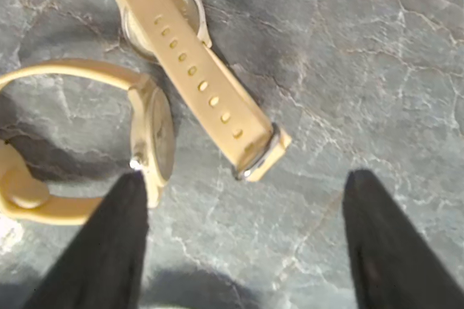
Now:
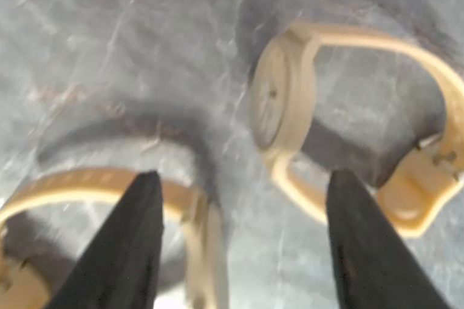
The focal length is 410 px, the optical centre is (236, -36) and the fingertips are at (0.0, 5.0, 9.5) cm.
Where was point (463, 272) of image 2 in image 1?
[378, 162]
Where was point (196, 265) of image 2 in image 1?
[138, 118]
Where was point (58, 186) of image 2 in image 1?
[33, 65]
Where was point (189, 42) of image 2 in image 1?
out of view
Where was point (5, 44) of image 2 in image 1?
out of view
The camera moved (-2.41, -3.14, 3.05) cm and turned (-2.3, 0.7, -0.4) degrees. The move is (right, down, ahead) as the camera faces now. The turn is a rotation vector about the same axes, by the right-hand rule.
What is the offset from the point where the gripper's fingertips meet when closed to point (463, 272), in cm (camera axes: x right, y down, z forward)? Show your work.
In image 1: (378, 162)
Lens distortion: small
Without the rotation = (378, 162) rotated by (2.3, -0.7, 0.4) degrees = (369, 142)
Parallax in y = 142 - 272 = -130 px
Pixels from centre = 142 - (-36) = 178 px
Depth = (focal length × move down - pixels from centre × move ahead) / parallax = (410 × (-3.14) - 178 × 3.05) / (-130) = (-1287.4 - 542.9) / (-130) = -1830.3 / (-130) = 14.1 cm
Right of the camera ≈ 7.8 cm
Down from the camera ≈ 10.0 cm
From the fingertips = (right, down, depth) - fingertips = (7.8, 10.0, 14.1) - (0.0, 5.0, 9.5) = (7.8, 5.0, 4.6) cm
Would the fingertips close on that exact spot? no
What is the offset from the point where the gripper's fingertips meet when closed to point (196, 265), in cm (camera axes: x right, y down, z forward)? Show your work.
In image 1: (138, 118)
Lens distortion: small
Without the rotation = (138, 118) rotated by (2.3, -0.7, 0.4) degrees = (133, 99)
Parallax in y = 99 - 265 = -166 px
Pixels from centre = 99 - (-36) = 135 px
Depth = (focal length × move down - pixels from centre × move ahead) / parallax = (410 × (-3.14) - 135 × 3.05) / (-166) = (-1287.4 - 411.75) / (-166) = -1699.15 / (-166) = 10.2 cm
Right of the camera ≈ -1.0 cm
Down from the camera ≈ 7.0 cm
From the fingertips = (right, down, depth) - fingertips = (-1.0, 7.0, 10.2) - (0.0, 5.0, 9.5) = (-1.0, 2.0, 0.7) cm
Would the fingertips close on that exact spot? no
